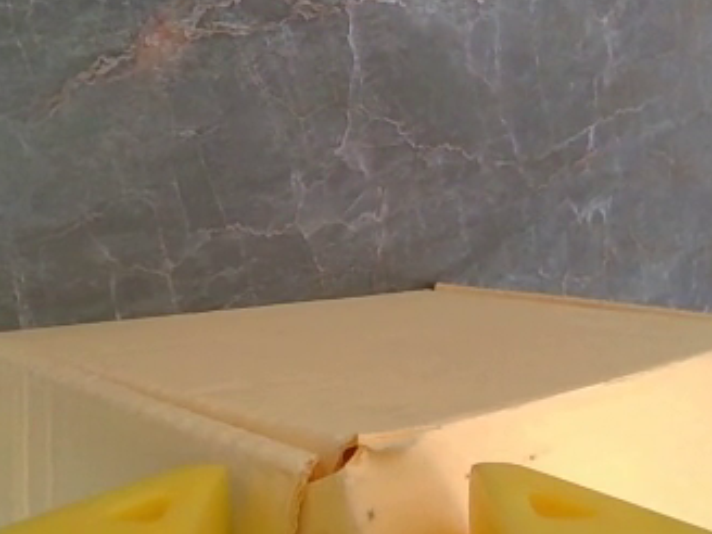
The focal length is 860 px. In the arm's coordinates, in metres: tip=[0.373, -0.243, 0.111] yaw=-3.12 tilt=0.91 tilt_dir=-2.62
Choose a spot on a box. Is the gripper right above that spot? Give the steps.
Box: at (367, 370)
Going straight down, the gripper lands at: (345, 504)
Offset right in the image ≈ 0.030 m
Offset up in the image ≈ 0.005 m
Image right, in the arm's axes = (cos(yaw), sin(yaw)) = (cos(-3.12), sin(-3.12)) = (-1.000, -0.022)
Image up, in the arm's axes = (-sin(yaw), cos(yaw)) = (0.022, -1.000)
Move = offset right · image right + offset up · image up = 0.030 · (-1.000, -0.022) + 0.005 · (0.022, -1.000) = (-0.030, -0.006) m
New position = tip + move = (0.373, -0.243) + (-0.030, -0.006) = (0.343, -0.249) m
Length of the move = √((-0.030)² + (-0.006)²) = 0.031 m
Lined up (within 0.02 m)? 0.031 ≥ 0.02, so no
